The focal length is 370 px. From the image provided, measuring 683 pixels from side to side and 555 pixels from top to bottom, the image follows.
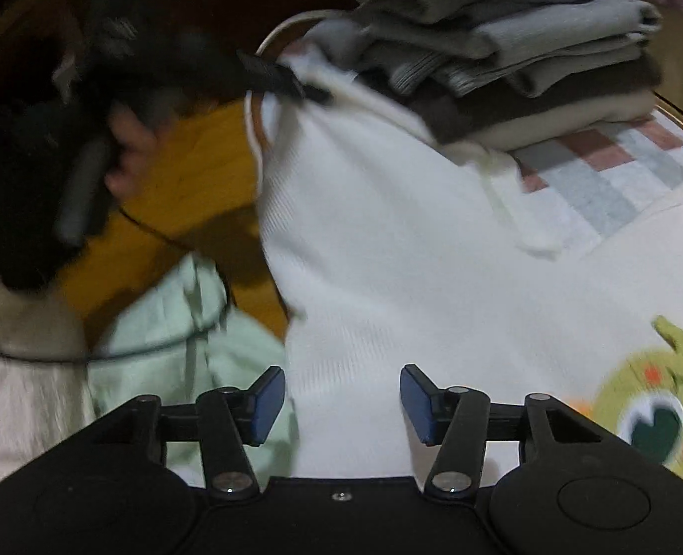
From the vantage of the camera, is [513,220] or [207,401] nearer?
[207,401]

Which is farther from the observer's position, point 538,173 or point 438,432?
point 538,173

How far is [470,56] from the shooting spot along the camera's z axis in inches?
9.09

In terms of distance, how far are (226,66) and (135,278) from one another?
0.225 metres

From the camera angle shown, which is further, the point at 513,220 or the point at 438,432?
the point at 513,220

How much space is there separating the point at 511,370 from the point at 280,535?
17.3 centimetres

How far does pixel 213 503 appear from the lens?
51mm

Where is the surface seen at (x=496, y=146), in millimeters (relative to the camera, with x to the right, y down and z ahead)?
(140, -120, 300)

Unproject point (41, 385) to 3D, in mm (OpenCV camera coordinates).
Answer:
(-197, 68, 176)

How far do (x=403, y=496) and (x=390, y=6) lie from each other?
374 mm

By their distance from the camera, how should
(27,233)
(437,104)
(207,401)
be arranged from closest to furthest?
1. (207,401)
2. (27,233)
3. (437,104)

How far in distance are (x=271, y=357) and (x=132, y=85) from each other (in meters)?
0.199

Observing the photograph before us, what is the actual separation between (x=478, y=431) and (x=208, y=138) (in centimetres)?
54.1

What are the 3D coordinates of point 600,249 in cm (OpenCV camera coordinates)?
(18.6, -2.2, 22.0)

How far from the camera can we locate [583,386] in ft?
0.538

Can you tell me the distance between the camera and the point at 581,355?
0.578ft

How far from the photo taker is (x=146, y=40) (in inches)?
6.83

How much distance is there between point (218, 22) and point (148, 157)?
1.529ft

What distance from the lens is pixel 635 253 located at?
208 millimetres

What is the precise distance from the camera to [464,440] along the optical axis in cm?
6.9

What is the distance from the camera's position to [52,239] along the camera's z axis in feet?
0.627

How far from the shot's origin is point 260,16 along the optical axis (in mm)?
512

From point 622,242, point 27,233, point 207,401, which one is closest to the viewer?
point 207,401
